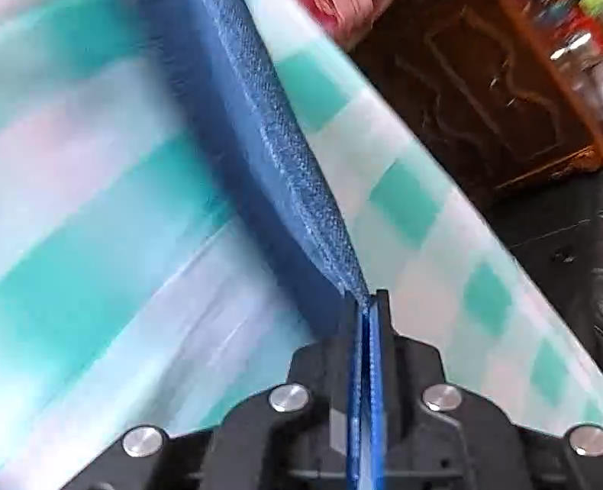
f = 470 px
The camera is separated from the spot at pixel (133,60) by 22.5 cm.
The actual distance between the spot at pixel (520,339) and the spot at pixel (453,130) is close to 70.4 cm.
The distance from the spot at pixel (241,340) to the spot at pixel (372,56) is 84.3 cm.
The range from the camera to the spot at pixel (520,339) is 33.7 cm.
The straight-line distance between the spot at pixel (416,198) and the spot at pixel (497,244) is 9.0 cm.
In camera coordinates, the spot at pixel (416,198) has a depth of 31.5 cm.
